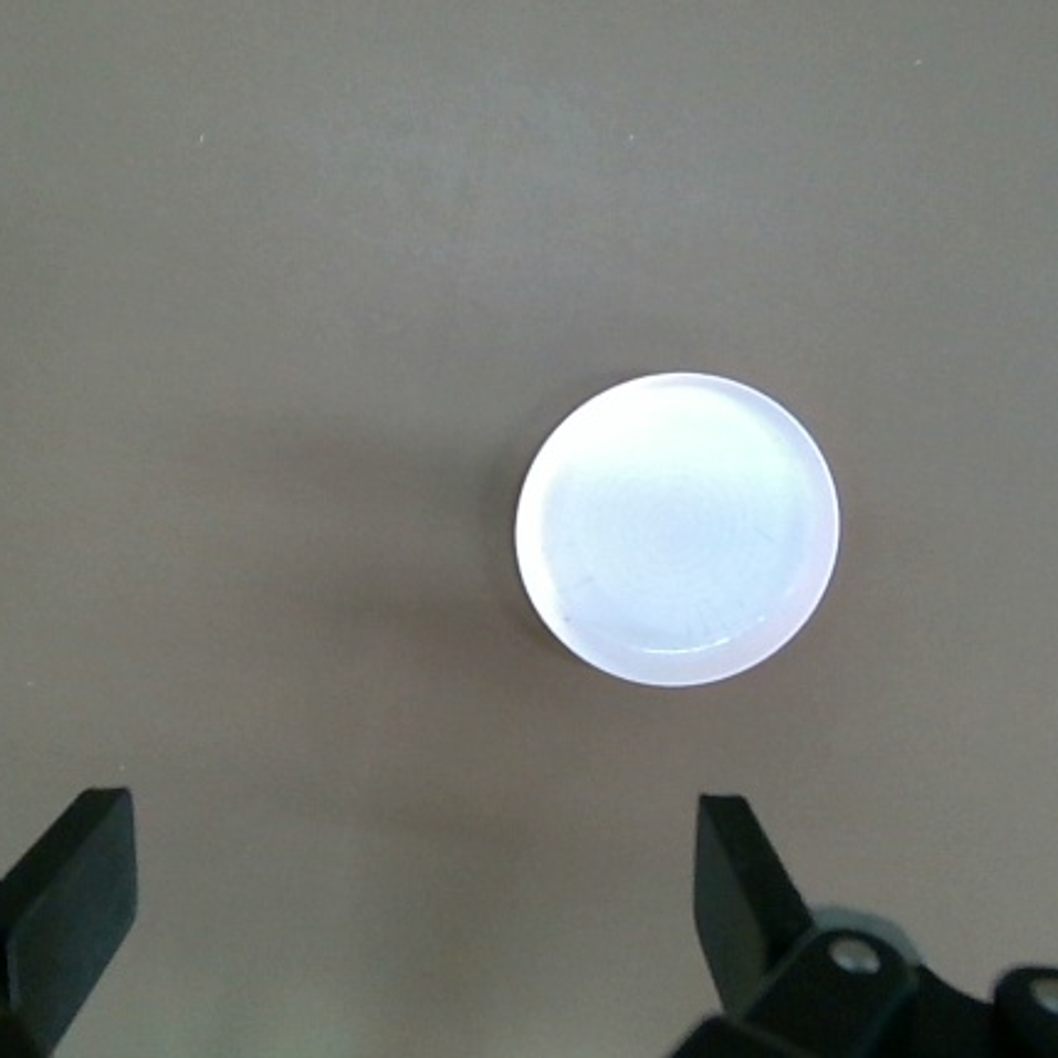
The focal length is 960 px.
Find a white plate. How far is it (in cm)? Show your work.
Position in the image: (676, 520)
Opposite edges: (517, 530), (836, 530)
Apparent span = 836 - 517 = 319 px
Actual span ≈ 18.4 cm
Distance from the camera = focal length * actual span / apparent span = 960 * 18.4 / 319 = 55.4 cm
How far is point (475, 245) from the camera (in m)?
0.544
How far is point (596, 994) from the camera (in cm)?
62.4
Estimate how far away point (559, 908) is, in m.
0.614
